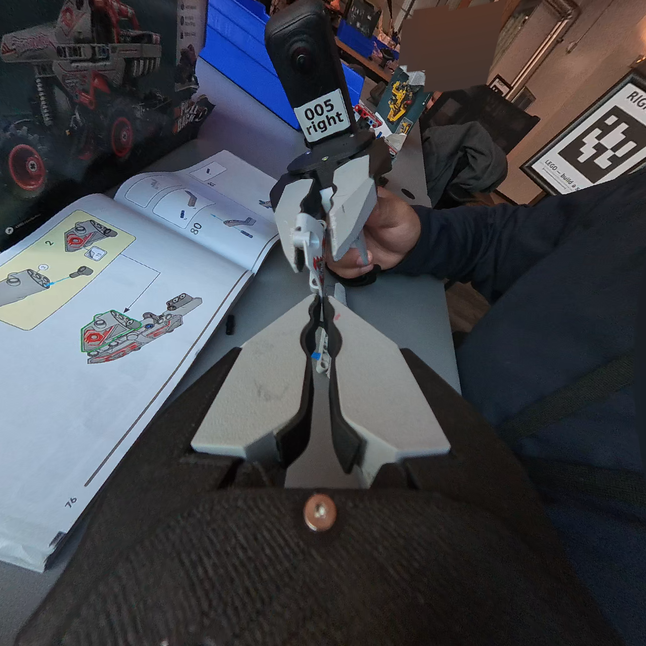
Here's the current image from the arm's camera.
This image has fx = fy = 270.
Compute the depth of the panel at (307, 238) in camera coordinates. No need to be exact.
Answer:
13 cm
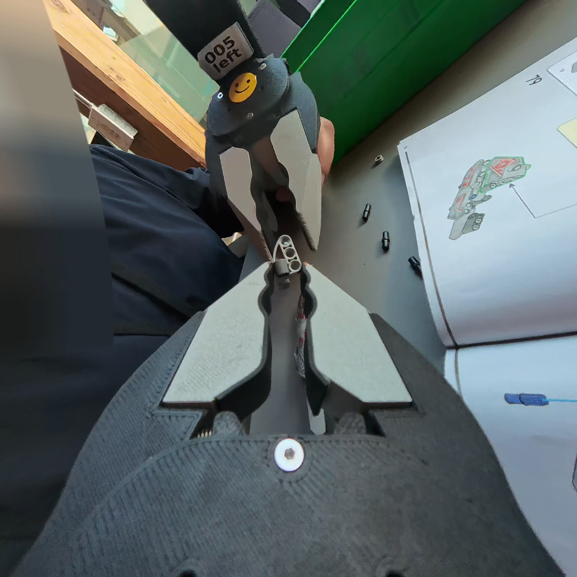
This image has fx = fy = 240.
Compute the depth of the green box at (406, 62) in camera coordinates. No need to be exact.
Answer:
23 cm
